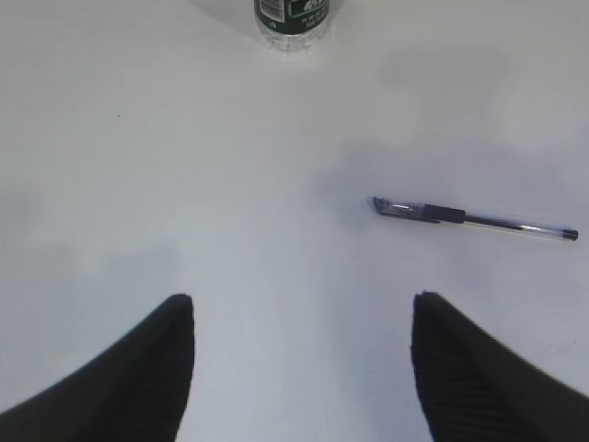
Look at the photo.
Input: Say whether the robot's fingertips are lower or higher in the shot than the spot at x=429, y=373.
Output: Higher
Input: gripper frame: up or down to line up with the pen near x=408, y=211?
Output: Down
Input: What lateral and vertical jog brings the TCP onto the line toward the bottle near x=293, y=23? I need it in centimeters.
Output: Left: 0.5 centimetres; up: 7.8 centimetres
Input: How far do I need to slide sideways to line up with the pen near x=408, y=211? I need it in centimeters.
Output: Right: 8.1 centimetres
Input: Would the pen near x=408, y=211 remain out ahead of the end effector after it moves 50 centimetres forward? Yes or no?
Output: No
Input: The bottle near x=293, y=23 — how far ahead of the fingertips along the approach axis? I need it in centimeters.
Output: 26.6 centimetres
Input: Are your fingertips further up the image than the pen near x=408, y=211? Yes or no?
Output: No
